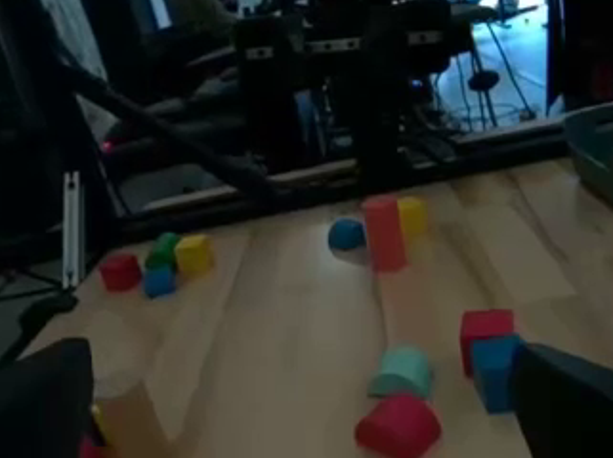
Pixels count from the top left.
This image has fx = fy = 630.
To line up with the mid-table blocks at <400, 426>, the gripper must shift right.
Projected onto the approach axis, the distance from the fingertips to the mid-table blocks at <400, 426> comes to 0.183 m.
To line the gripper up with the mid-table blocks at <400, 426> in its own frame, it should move 0.069 m right and 0.144 m down.
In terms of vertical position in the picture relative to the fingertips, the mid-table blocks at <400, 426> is further down.
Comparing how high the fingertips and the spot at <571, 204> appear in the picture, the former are lower.
